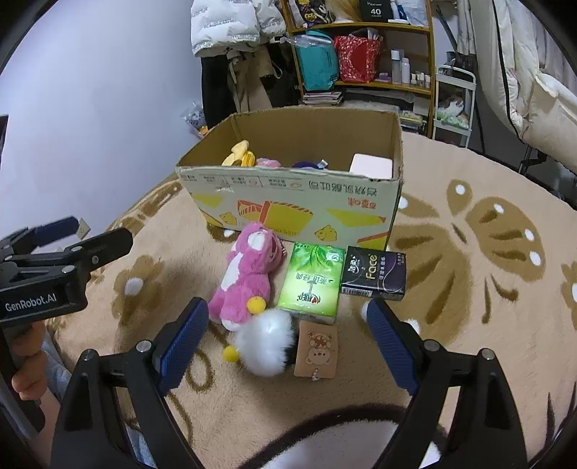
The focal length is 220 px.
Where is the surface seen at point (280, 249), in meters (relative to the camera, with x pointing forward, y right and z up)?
(0.242, -0.008, -0.011)

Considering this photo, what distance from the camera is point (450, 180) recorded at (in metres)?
0.29

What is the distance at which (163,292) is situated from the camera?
0.832ft

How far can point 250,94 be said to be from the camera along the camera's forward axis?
1.00 meters

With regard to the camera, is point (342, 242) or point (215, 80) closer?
point (342, 242)

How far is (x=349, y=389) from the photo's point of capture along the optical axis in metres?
0.16

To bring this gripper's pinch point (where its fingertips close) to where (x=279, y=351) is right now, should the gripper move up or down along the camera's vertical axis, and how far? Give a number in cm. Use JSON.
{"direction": "down", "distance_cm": 5.2}

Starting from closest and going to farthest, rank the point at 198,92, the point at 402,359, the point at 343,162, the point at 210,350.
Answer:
the point at 402,359, the point at 210,350, the point at 343,162, the point at 198,92

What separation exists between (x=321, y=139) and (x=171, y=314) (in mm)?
304

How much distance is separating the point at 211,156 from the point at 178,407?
0.31 meters

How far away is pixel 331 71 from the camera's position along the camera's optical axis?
833 mm

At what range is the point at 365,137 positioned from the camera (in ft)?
0.85

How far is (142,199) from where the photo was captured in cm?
45.8

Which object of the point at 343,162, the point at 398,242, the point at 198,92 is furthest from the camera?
the point at 198,92

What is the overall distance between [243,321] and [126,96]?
127.1 cm

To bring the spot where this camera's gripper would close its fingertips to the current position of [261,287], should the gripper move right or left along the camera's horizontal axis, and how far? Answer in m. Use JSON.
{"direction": "left", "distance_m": 0.026}

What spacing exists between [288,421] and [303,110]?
13.78 inches

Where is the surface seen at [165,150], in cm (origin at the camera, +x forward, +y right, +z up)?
(107.8, -70.8, 51.1)

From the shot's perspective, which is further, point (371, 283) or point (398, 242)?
point (398, 242)

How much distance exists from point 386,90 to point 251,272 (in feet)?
3.68

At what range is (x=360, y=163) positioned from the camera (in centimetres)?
24.6

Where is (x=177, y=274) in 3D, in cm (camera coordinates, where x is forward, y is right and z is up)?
(27.1, -14.8, -4.7)

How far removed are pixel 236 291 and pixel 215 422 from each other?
0.443ft

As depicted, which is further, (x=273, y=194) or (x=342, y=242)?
(x=342, y=242)

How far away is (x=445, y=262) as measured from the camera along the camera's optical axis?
207 mm

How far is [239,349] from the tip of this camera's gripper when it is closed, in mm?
84

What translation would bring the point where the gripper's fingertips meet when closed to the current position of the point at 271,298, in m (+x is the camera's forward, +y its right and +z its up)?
(0.099, -0.018, -0.026)
